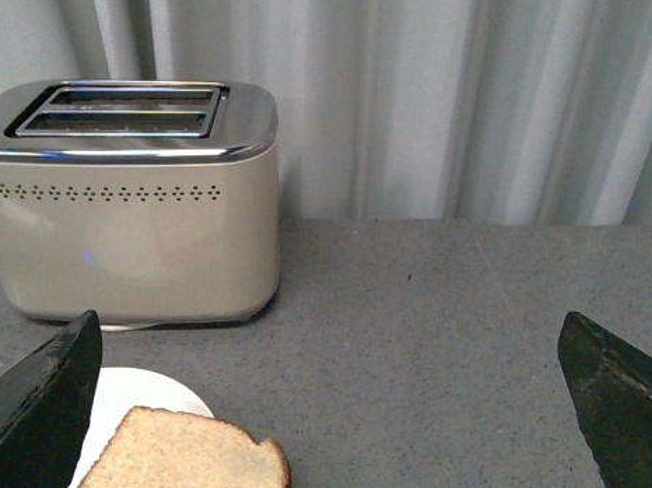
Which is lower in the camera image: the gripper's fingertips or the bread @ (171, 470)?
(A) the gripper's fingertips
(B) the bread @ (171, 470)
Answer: B
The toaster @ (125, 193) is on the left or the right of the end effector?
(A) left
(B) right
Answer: A
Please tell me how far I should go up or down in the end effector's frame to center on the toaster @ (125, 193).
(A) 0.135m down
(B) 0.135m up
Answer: A
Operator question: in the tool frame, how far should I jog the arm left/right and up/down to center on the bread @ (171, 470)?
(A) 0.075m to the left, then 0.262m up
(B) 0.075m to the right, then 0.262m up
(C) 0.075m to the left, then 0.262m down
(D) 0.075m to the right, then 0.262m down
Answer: C
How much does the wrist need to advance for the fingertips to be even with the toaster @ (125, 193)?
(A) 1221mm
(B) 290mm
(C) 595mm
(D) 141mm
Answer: B
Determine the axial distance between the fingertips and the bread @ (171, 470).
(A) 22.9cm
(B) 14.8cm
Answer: B
